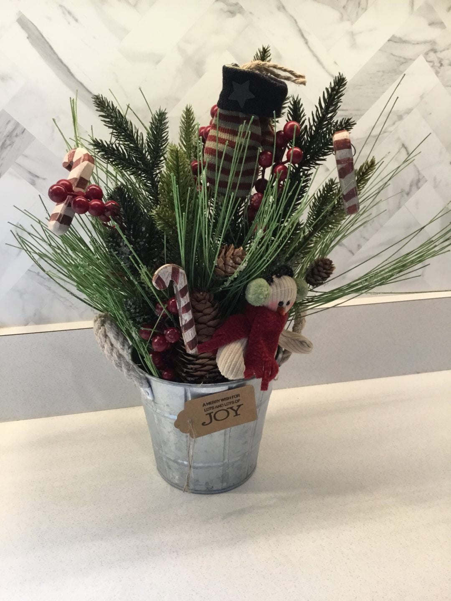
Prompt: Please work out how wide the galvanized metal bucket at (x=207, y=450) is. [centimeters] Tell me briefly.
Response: That'd be about 14.0 centimetres.

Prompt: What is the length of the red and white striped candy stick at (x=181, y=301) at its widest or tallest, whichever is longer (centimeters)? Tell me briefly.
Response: My estimate is 8.6 centimetres.

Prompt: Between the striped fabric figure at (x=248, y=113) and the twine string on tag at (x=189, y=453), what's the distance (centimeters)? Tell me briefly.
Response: I get 36.6 centimetres.

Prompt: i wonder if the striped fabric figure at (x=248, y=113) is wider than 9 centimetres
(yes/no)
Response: no

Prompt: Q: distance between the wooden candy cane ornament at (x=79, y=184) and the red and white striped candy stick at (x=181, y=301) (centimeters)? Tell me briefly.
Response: Around 14.4 centimetres.

